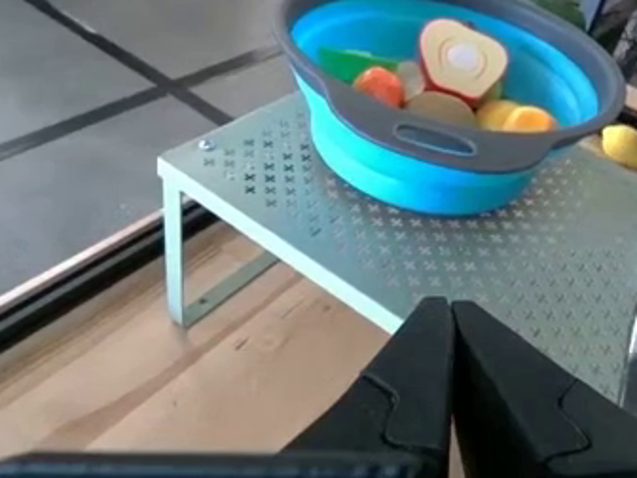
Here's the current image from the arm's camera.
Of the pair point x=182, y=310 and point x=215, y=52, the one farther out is point x=215, y=52.
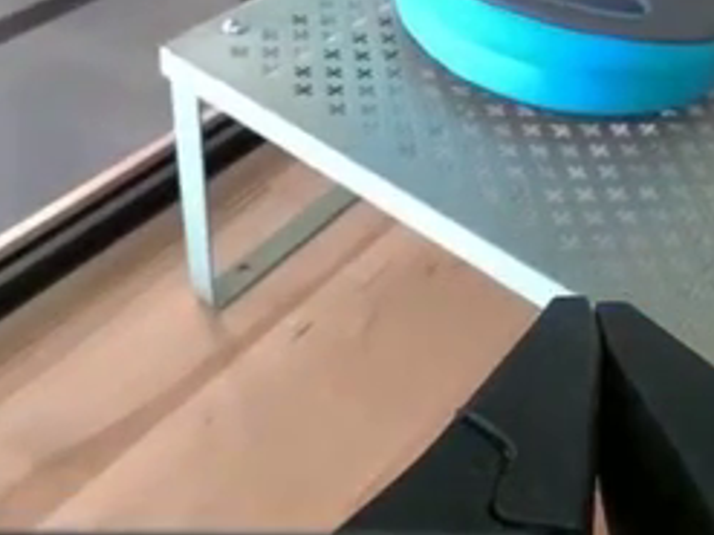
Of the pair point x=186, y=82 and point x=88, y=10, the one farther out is point x=88, y=10.
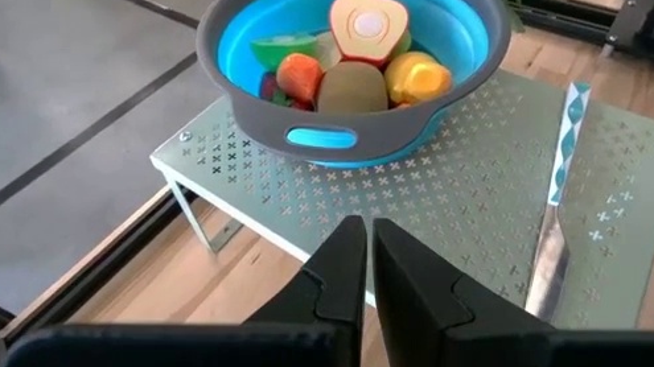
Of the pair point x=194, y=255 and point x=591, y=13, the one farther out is point x=591, y=13.
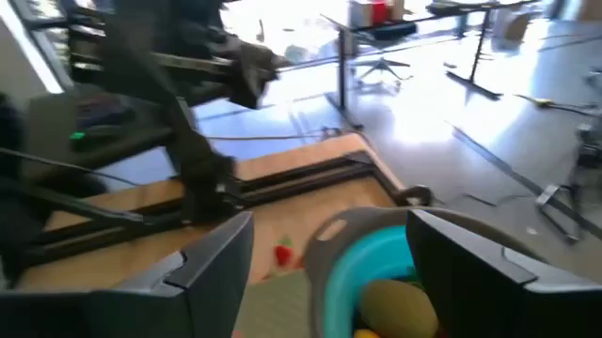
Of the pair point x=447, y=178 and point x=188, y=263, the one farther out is point x=447, y=178.
